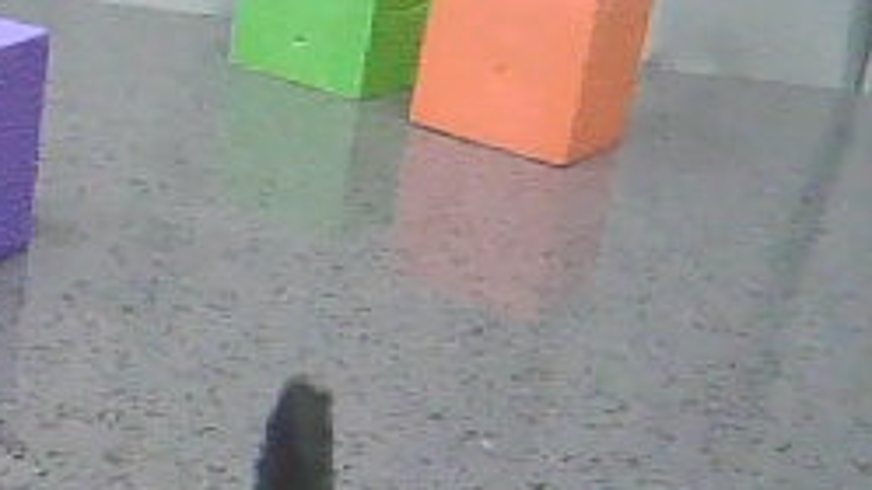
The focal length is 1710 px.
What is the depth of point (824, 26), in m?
0.77
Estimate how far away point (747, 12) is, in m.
0.77
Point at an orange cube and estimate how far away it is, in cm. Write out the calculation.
Location: (534, 43)
Edges: (424, 33), (636, 79)
Apparent size = √((636 - 424)² + (79 - 33)²) = 217 px
Physical size ≈ 8.0 cm
Distance from the camera = focal length × physical size / apparent size = 1710 × 8.0 / 217 = 63.0 cm
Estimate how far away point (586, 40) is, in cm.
58.6
